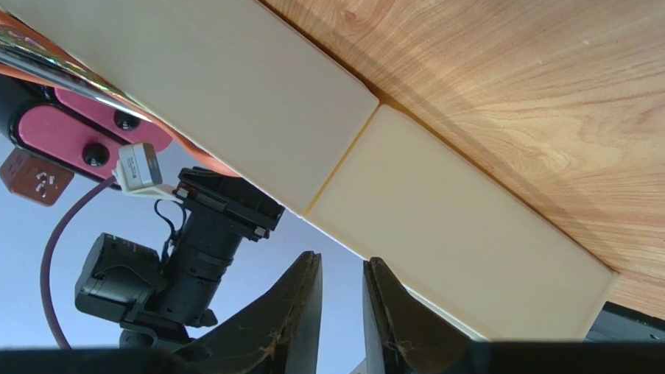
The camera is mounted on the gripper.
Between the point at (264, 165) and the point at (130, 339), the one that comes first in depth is the point at (264, 165).
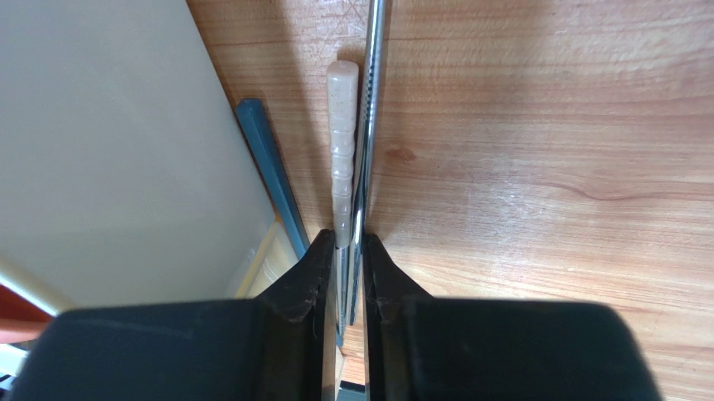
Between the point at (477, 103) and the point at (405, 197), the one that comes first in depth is the point at (477, 103).
